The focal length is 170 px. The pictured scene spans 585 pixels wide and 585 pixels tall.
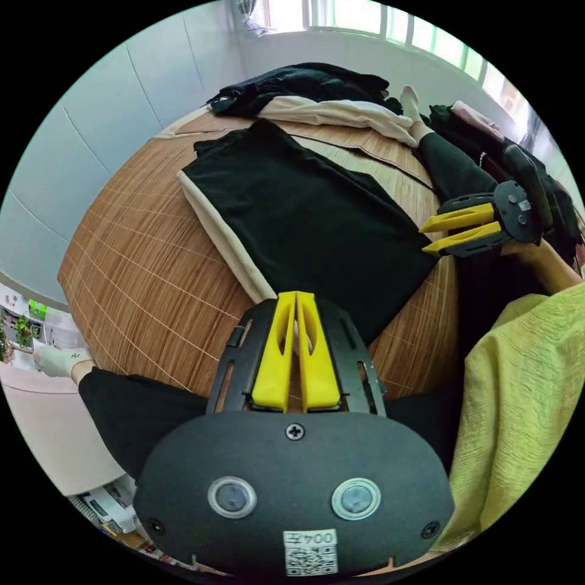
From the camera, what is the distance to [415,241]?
0.903ft

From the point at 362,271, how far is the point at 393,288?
6.1 cm

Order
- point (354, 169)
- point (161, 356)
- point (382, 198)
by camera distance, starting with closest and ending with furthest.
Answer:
1. point (161, 356)
2. point (382, 198)
3. point (354, 169)

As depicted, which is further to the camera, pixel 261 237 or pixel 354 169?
pixel 354 169

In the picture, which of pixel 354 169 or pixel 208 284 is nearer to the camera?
pixel 208 284

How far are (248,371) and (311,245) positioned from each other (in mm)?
235

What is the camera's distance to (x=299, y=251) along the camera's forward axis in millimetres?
267

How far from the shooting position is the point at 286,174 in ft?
1.00

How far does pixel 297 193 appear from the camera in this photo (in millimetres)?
294

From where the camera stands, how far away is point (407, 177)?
339 millimetres

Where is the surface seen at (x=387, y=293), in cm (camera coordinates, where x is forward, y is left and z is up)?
(25.6, -14.9, 0.7)

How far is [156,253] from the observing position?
29.3 centimetres

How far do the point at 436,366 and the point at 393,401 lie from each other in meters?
0.11

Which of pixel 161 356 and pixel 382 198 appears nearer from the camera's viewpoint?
pixel 161 356

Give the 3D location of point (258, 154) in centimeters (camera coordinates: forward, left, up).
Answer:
(31.2, 8.7, 33.3)

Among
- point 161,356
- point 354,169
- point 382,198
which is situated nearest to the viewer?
point 161,356

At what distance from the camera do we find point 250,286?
25.6 cm

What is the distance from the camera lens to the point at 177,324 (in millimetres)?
257

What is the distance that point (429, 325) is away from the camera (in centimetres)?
25.9

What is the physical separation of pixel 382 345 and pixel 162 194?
0.64m

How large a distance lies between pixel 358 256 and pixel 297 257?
99 mm

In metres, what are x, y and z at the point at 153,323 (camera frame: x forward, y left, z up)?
(0.257, 0.268, -0.048)

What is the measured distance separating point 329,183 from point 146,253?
427 mm
